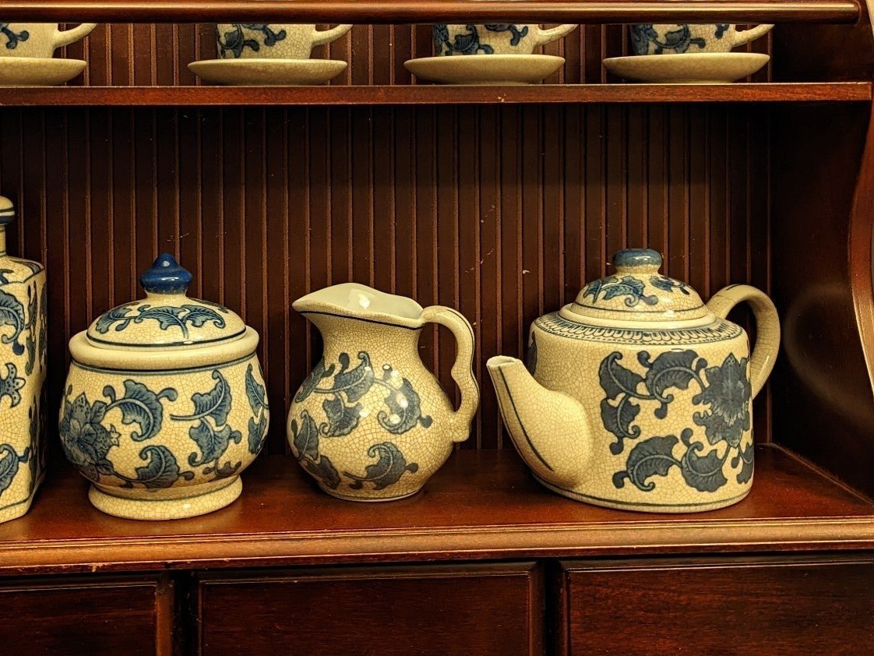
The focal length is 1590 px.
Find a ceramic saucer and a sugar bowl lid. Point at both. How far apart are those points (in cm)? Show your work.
Ceramic saucer: at (1, 71), depth ≈ 96.7 cm
Sugar bowl lid: at (163, 327), depth ≈ 95.8 cm
Difference across the image ≈ 18.5 cm
Depth difference = 96.7 - 95.8 = 0.9 cm
Distance = √(difference across the image² + depth difference²) = √(18.5² + 0.9²) = 18.5 cm
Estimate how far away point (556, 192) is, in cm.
111.8
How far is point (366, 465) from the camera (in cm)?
97.7
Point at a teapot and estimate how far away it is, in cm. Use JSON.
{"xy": [639, 392], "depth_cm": 97.0}
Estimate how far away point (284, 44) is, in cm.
99.4
